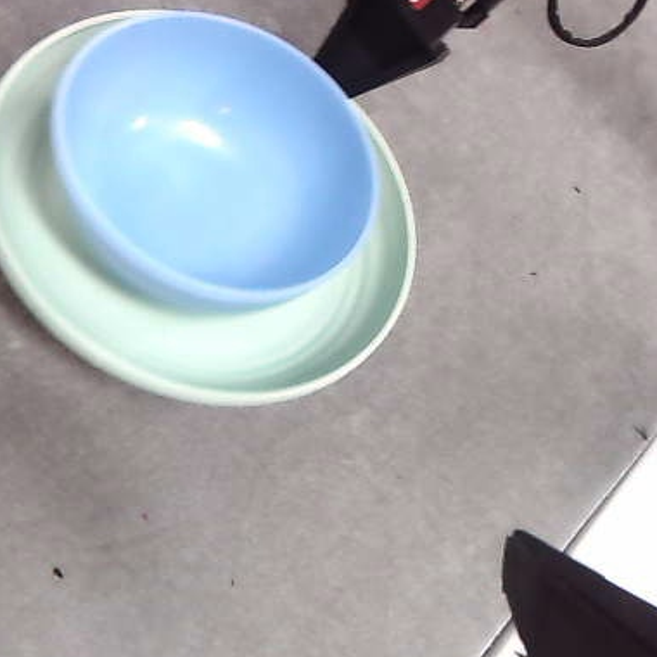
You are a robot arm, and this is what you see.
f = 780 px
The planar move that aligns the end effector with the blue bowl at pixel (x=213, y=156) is 0 cm left and 3 cm up.
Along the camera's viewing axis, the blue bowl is 40 cm out.
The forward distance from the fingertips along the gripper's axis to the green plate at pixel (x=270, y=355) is 25 cm.
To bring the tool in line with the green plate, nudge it right.
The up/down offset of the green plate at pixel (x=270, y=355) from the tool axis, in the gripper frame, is 6 cm down.
